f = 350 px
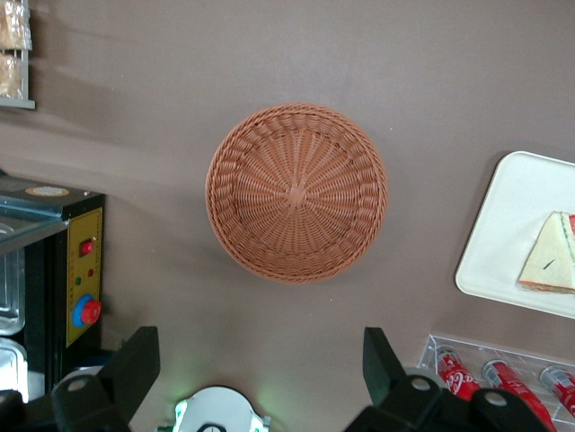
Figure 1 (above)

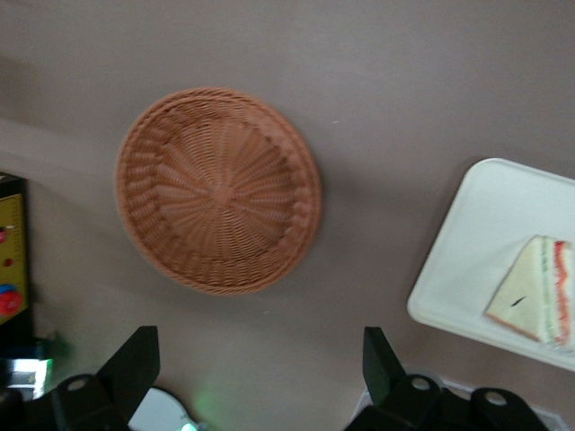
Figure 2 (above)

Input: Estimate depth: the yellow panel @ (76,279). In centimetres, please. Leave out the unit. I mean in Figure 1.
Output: 58.4
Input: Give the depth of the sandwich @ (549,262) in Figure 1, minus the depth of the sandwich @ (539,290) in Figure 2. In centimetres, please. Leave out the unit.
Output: 12.4
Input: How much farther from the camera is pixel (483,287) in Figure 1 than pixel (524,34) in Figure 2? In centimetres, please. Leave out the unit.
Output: 22.9
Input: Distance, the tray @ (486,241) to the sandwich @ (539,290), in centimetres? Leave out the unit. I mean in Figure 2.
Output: 10.8
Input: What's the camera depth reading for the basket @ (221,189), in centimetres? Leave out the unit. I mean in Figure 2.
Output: 52.0
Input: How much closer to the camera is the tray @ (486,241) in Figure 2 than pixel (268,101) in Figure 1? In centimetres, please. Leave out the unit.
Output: 8.6
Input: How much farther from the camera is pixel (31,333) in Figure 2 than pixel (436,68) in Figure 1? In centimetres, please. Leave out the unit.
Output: 13.1
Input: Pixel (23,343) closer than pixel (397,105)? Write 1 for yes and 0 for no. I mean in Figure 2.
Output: 0
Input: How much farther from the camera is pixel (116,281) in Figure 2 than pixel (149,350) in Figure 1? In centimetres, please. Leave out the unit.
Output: 48.2
